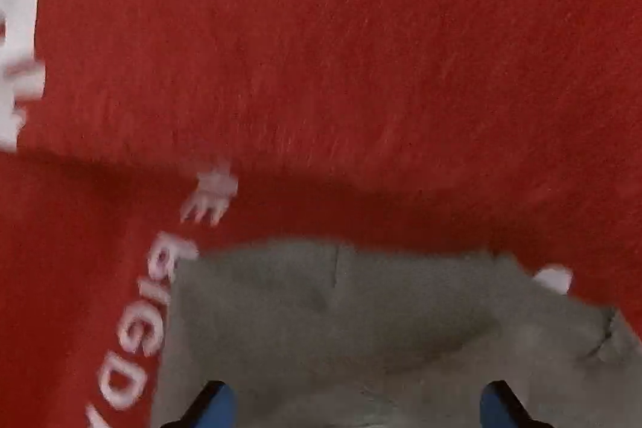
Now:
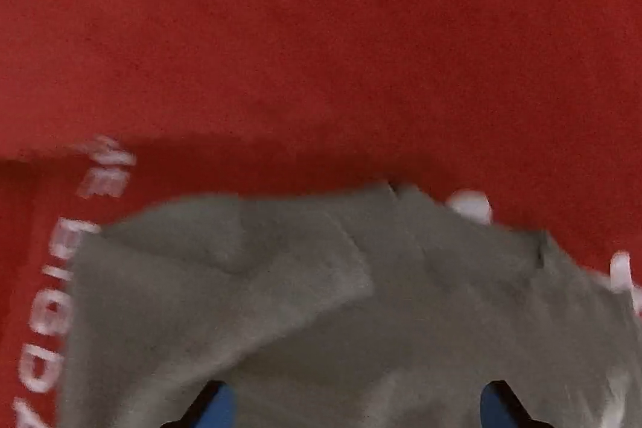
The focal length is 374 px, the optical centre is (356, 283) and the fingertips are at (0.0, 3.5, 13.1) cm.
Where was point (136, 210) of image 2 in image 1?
[235, 242]
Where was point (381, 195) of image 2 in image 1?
[478, 259]
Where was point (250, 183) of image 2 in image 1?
[356, 231]
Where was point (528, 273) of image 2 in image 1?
[595, 343]
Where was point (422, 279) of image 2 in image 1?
[498, 339]
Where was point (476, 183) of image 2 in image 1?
[565, 258]
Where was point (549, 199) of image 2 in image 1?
[624, 276]
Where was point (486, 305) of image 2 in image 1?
[553, 370]
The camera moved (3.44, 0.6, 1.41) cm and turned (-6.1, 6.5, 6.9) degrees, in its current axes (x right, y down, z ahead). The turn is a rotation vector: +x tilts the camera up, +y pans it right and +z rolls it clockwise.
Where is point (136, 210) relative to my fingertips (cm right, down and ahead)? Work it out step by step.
In image 1: (235, 242)
Lens distortion: too large to triangulate
Depth: about 21.5 cm
Right of the camera: about -14.7 cm
Down from the camera: about -4.9 cm
From the fingertips = (right, down, depth) - fingertips = (-14.7, -4.9, 21.5) - (0.0, 3.5, 13.1) = (-14.7, -8.4, 8.4) cm
Would closing now pinch that exact spot? no
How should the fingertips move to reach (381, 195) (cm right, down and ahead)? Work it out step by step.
In image 1: (478, 259)
Lens distortion: too large to triangulate
Depth: about 23.9 cm
Right of the camera: about 1.7 cm
Down from the camera: about -5.8 cm
From the fingertips = (right, down, depth) - fingertips = (1.7, -5.8, 23.9) - (0.0, 3.5, 13.1) = (1.7, -9.3, 10.8) cm
Would closing now pinch that exact spot? no
